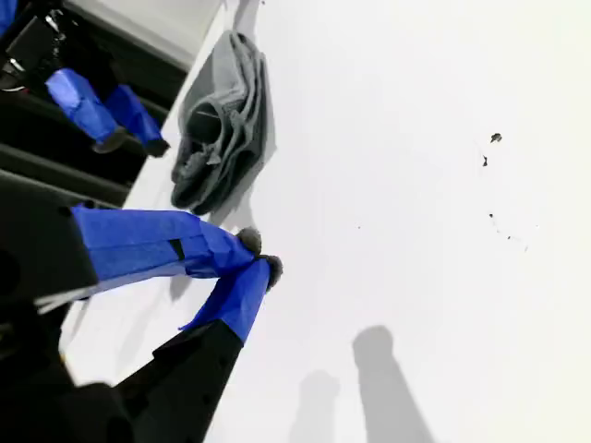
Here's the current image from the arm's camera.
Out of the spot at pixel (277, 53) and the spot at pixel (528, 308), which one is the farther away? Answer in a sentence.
The spot at pixel (277, 53) is the farther one.
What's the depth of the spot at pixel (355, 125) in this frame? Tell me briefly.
Estimated at 219 mm.
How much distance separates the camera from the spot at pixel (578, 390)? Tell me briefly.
About 101 mm from the camera.
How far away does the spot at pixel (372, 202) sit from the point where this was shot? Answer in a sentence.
The camera is 187 mm from the spot at pixel (372, 202).
